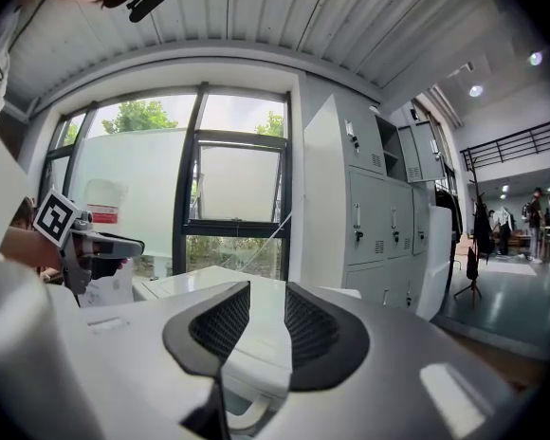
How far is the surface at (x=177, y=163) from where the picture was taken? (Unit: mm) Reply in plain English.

From the viewpoint of this photo, the surface at (x=177, y=163) is 1024 millimetres away.

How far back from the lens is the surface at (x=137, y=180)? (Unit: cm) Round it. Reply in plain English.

The camera sees the surface at (x=137, y=180) at a depth of 94 centimetres.

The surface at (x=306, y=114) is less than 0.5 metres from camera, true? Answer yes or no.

no

